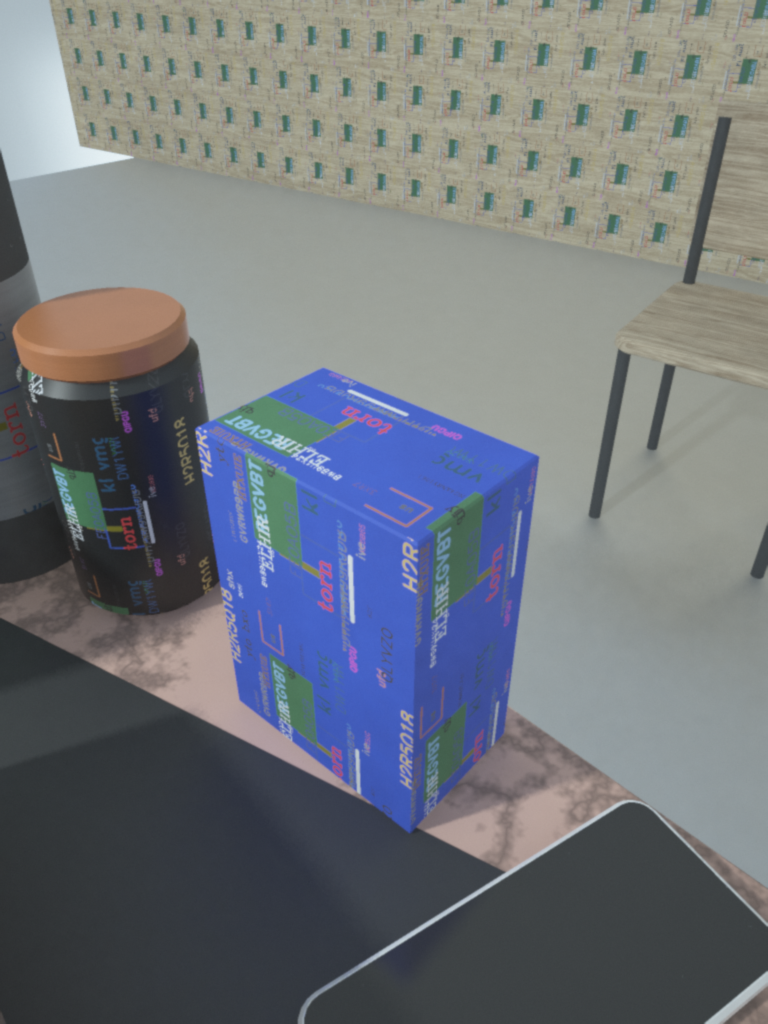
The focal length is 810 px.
Input: Is the spot at pixel (739, 936) nearer the camera than the spot at pixel (119, 55) is?
Output: yes
Input: Determine the distance from the jar seen at (122, 443) to the spot at pixel (119, 55).
Output: 516 cm
Input: From where the camera is, is the jar seen at (122, 443) the more distant one compared to the spot at pixel (211, 585)?
Output: no
Input: Tell me the distance between the box seen at (370, 580) and the spot at pixel (752, 63).
Output: 333 cm
